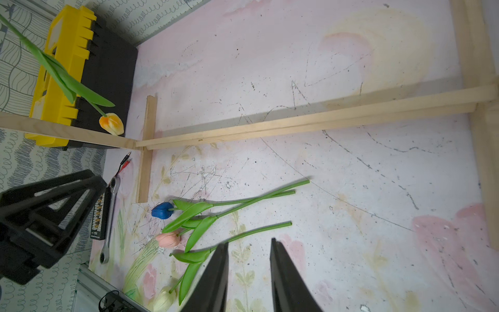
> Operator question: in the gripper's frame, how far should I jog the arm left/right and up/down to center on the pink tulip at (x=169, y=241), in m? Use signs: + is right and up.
(-0.161, -0.220)
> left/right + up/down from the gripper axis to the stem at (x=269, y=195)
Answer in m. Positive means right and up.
(0.035, -0.100)
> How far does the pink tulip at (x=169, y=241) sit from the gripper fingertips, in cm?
32.6
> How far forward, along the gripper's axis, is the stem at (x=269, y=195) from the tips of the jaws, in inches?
6.5
